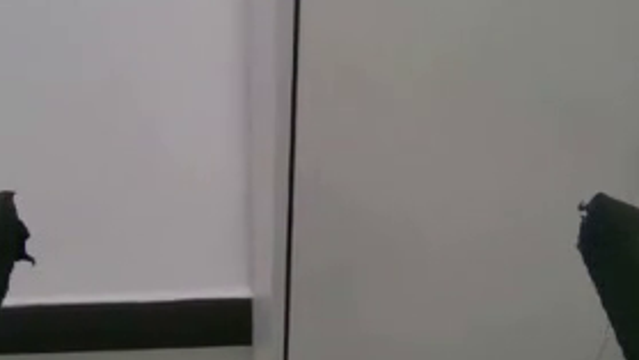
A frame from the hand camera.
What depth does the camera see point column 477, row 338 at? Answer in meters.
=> That's 0.476 meters.
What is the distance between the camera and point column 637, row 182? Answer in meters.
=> Close to 0.428 meters.
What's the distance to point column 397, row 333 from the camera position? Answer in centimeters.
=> Around 46.2 centimeters.
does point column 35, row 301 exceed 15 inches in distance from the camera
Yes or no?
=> yes
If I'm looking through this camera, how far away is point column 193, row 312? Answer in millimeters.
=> About 699 millimeters from the camera.
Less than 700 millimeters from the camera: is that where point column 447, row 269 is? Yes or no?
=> yes
